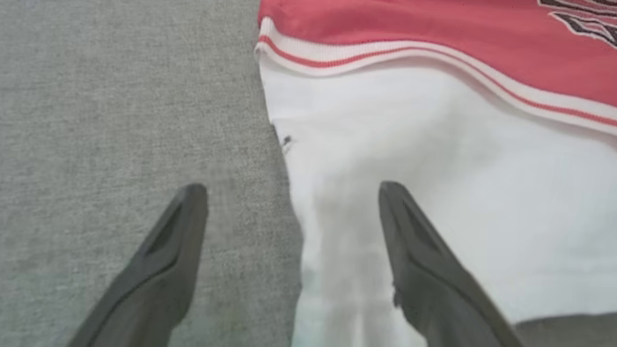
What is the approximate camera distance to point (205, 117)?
14.3 centimetres

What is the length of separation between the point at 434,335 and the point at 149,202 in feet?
0.269

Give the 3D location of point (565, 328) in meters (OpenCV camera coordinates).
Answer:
(0.068, 0.041, 0.116)

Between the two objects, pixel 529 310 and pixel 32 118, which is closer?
pixel 529 310

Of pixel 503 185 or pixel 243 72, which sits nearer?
pixel 503 185

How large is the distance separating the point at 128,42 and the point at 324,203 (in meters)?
0.109

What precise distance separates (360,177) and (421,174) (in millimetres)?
21

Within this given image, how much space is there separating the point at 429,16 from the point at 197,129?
4.34 inches

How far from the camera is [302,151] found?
126mm

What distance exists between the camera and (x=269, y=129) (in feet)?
0.469

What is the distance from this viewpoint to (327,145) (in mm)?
127

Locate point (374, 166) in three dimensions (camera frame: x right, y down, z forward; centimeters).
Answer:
(1.9, -0.2, 12.4)

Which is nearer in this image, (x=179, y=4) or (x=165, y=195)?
(x=165, y=195)

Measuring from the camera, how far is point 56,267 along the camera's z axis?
105mm

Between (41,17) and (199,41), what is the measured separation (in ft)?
0.224

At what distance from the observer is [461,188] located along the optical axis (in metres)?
0.132

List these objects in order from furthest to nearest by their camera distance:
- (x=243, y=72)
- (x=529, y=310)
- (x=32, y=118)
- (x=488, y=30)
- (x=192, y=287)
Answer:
(x=488, y=30) → (x=243, y=72) → (x=32, y=118) → (x=529, y=310) → (x=192, y=287)

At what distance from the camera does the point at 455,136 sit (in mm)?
140

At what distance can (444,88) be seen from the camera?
151 mm

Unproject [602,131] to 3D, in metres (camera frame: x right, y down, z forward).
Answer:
(0.102, -0.015, 0.150)

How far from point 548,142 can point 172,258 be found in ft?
0.422

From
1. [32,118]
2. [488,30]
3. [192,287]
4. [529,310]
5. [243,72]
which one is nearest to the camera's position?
[192,287]

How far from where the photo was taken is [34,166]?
0.400ft
